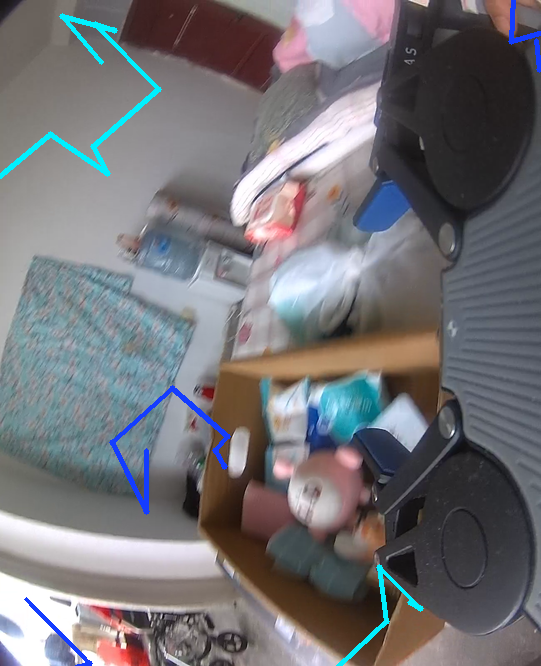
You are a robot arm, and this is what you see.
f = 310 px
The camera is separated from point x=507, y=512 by four centimetres.
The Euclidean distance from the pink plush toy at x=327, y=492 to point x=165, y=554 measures one hundred forty-five centimetres.
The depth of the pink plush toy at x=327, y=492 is twenty-nine centimetres.
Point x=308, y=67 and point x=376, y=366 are ninety-seven centimetres apart.
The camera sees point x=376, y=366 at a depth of thirty centimetres.
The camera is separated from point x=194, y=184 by two hundred three centimetres.
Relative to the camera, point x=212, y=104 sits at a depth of two hundred sixteen centimetres.
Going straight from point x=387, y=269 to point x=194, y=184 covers two hundred thirteen centimetres.
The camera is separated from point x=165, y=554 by one hundred seventeen centimetres.
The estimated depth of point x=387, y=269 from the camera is thirty-one centimetres.
